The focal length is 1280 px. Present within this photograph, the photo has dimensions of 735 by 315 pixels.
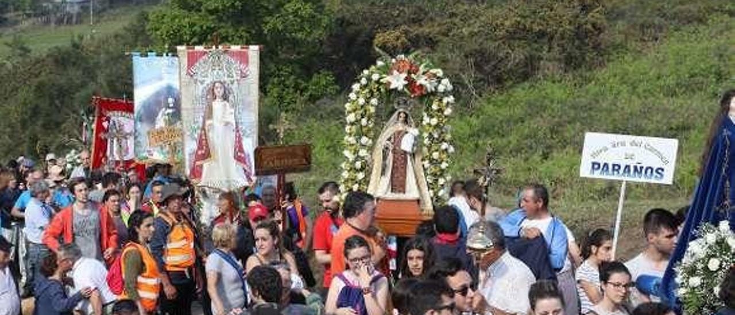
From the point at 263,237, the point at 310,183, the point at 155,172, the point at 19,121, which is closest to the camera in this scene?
the point at 263,237

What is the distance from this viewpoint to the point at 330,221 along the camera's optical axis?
1096 centimetres

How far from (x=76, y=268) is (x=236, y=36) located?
33992 millimetres

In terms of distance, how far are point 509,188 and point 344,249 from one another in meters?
15.5

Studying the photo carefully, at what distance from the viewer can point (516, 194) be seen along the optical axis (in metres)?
22.6

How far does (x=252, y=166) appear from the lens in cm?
1553

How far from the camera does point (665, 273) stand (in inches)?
316

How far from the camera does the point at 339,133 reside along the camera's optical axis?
33.8 m

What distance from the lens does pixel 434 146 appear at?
590 inches

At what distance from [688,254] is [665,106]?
20.1 metres

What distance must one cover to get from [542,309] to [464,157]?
20.4 metres

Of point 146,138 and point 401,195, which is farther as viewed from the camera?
point 146,138

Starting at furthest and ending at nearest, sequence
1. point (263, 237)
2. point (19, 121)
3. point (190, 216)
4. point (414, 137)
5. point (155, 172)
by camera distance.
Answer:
point (19, 121) → point (155, 172) → point (414, 137) → point (190, 216) → point (263, 237)

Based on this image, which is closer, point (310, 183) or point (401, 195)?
point (401, 195)

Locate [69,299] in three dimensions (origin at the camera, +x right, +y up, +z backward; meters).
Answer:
(-2.32, -1.10, -9.96)

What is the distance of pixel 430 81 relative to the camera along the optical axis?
14625mm

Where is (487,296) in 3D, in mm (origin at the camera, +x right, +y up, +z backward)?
(739, -859, -7914)

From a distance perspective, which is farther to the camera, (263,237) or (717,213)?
(263,237)

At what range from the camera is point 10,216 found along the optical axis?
15.2 m

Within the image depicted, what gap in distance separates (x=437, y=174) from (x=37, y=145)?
111 feet

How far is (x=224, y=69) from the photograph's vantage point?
15.7m

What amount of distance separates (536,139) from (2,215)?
561 inches

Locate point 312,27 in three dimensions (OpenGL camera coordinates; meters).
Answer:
(-1.87, 4.41, -43.72)
